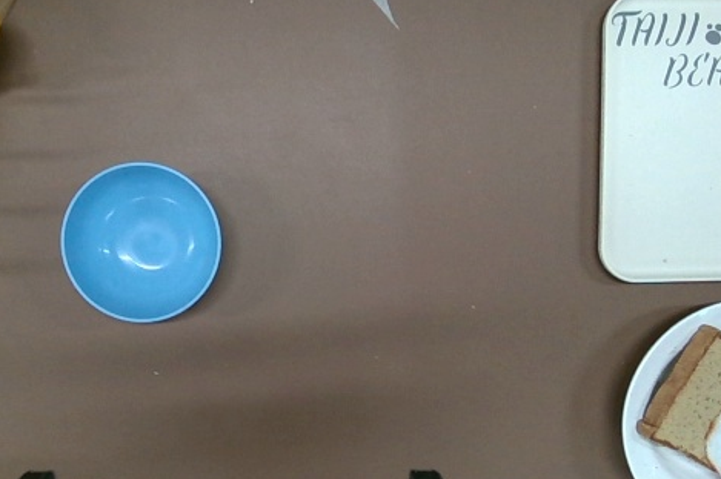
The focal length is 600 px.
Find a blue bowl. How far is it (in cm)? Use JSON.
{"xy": [142, 241], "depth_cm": 53.6}
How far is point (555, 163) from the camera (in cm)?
54.5
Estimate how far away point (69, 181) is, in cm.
54.5
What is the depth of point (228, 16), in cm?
53.6
